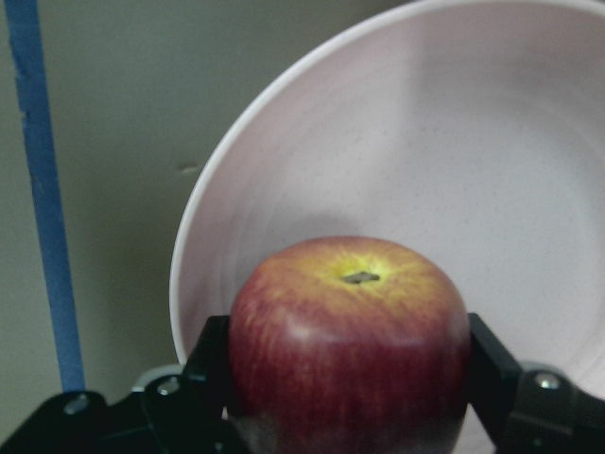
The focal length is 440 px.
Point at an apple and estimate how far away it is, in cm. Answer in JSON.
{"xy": [350, 336], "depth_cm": 10.9}
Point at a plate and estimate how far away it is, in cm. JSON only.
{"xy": [440, 131], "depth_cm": 14.7}
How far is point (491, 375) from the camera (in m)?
0.12
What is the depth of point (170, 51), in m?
0.14
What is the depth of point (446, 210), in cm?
15.9
